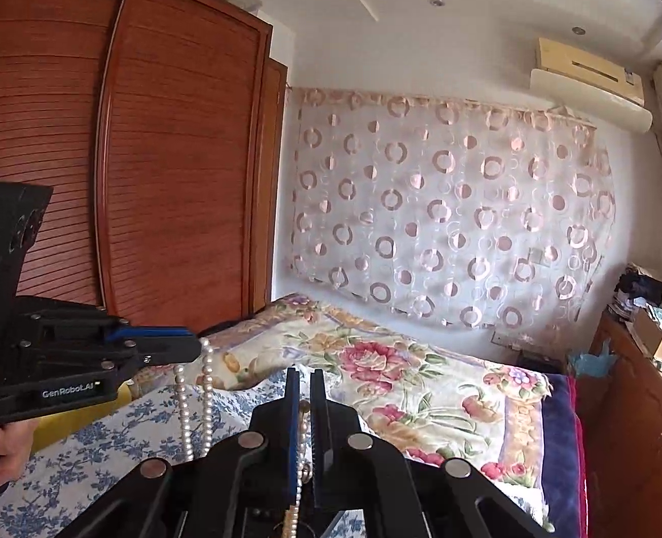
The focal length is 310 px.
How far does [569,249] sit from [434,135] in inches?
44.05

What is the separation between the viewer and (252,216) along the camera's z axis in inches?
55.06

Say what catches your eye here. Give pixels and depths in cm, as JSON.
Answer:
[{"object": "wooden wardrobe", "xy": [78, 153], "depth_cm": 64.7}]

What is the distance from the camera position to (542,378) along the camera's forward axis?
109.9 cm

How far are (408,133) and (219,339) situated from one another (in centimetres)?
168.9

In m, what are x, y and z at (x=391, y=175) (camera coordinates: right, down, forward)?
(0.405, -0.625, 2.000)

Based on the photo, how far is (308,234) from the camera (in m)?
2.362

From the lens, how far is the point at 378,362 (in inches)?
47.37

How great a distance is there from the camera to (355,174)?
210.6cm

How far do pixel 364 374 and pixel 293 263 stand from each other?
4.885ft

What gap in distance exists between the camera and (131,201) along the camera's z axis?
2.743ft

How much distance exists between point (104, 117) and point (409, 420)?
1323 millimetres

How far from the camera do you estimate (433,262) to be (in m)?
1.995

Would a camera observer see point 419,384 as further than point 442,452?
Yes

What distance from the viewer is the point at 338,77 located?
6.594 feet

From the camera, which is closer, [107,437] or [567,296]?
[107,437]

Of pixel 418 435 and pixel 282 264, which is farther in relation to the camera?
pixel 282 264

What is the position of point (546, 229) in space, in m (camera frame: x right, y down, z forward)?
(1.341, -0.281, 1.599)
